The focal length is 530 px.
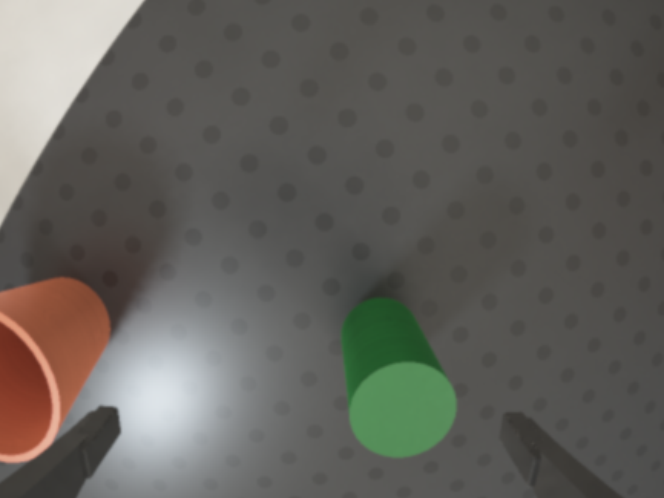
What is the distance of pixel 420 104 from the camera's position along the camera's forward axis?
0.220 meters

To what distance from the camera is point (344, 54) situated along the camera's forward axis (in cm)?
21.5

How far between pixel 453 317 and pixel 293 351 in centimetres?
7.6

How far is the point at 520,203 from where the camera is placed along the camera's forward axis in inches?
9.02

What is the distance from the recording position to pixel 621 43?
0.215 metres

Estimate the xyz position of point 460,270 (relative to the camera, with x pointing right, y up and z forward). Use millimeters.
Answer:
(59, -9, 234)

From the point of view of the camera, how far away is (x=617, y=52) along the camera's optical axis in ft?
0.709

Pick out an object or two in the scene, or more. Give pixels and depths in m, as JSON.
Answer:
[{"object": "cylinder", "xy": [394, 380], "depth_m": 0.165}, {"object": "cup", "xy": [5, 373], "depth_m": 0.202}]

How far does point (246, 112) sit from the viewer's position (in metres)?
0.218

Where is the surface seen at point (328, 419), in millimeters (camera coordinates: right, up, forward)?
(-1, -83, 247)

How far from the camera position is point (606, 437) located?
255 mm

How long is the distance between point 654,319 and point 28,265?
1.054 ft

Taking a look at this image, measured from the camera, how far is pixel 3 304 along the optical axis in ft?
0.531
